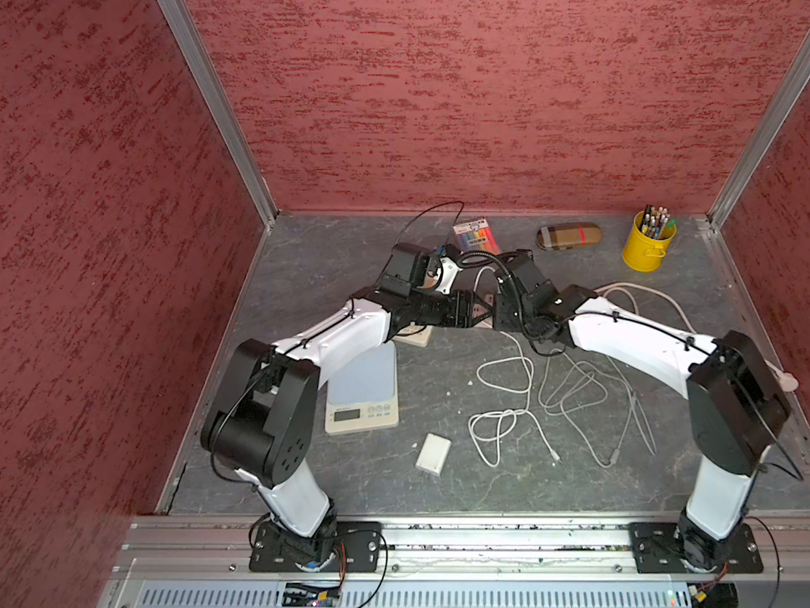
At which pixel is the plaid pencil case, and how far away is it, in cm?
(578, 235), 114.5 cm
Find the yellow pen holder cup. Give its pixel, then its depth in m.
(650, 234), 1.022 m
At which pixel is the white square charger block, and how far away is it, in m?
(432, 458), 0.825 m
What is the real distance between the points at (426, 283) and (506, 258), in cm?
14.1
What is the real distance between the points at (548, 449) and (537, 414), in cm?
6.7
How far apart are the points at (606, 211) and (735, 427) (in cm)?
85.3
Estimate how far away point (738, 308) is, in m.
1.100
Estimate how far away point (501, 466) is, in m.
0.837
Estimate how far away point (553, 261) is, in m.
1.143
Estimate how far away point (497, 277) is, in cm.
72.8
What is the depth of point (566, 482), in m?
0.823
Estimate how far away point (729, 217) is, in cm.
123.4
